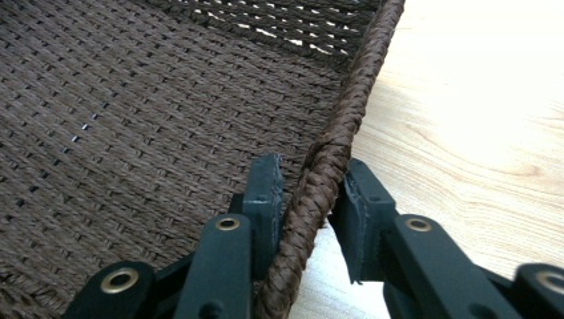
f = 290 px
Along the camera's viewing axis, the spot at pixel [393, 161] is 21.4 cm out.
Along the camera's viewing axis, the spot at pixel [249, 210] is 7.7 cm out.
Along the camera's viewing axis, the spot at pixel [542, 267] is 5.7 cm out.
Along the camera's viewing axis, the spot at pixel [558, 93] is 24.3 cm out.
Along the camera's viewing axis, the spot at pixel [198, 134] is 20.9 cm out.
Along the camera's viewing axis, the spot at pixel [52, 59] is 24.6 cm out.
